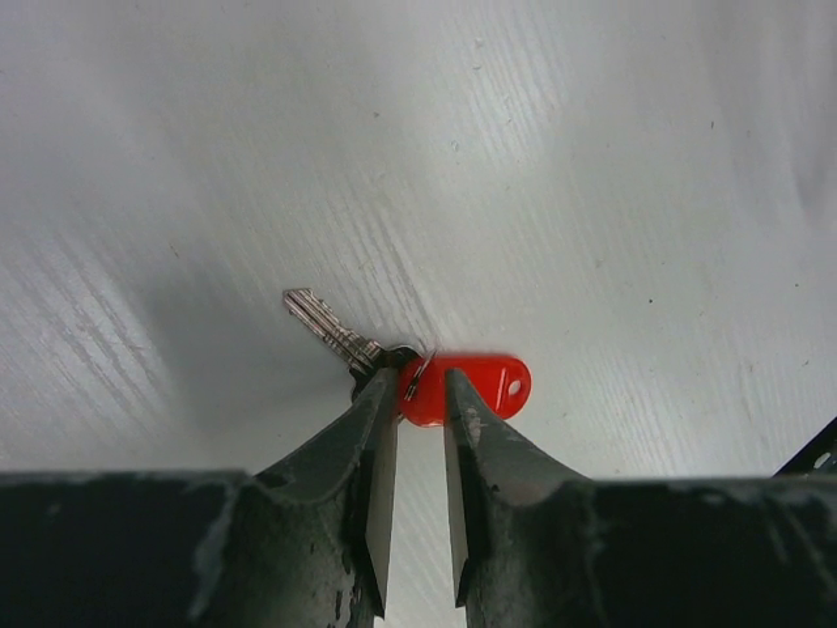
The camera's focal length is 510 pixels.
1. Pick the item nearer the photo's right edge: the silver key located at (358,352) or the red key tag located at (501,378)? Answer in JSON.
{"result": "the red key tag"}
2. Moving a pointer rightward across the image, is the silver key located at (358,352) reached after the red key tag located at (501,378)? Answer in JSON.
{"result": "no"}
